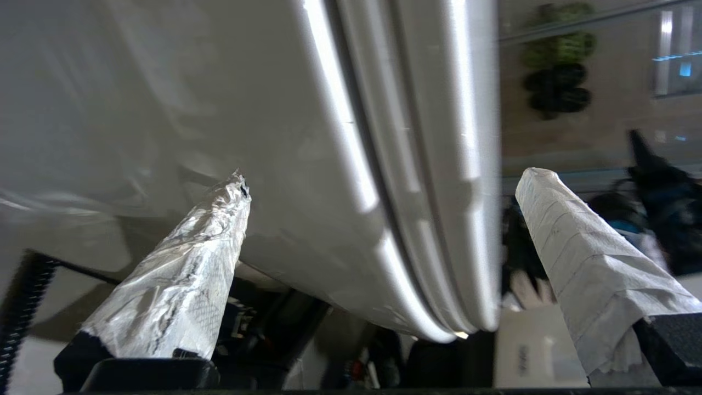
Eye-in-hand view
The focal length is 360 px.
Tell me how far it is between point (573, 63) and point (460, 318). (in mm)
About 1349 millimeters apart.

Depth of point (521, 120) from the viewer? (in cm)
Point (521, 120) sits about 136.3 centimeters away.

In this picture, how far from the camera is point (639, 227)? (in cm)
52.4 centimeters or so.

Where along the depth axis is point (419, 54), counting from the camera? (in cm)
12.0 centimeters from the camera.

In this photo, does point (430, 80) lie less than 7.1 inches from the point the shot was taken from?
Yes

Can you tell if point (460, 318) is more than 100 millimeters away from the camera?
Yes

